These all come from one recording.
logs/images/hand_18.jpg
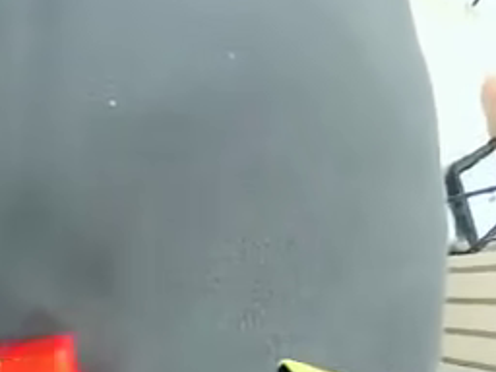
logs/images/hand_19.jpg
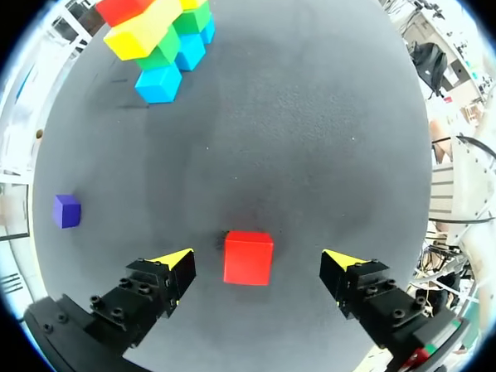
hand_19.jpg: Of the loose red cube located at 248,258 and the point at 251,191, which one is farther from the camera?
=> the point at 251,191
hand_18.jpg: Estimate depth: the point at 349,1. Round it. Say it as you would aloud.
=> twenty-one centimetres
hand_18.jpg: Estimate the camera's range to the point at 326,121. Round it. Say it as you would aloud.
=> nineteen centimetres
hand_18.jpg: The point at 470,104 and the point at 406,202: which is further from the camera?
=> the point at 470,104
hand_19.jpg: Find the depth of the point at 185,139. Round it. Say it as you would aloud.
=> fourteen centimetres
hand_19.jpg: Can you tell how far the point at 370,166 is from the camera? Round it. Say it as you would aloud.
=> thirteen centimetres
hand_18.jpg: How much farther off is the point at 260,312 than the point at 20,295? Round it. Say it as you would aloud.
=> three centimetres
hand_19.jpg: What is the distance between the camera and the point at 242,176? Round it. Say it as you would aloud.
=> thirteen centimetres
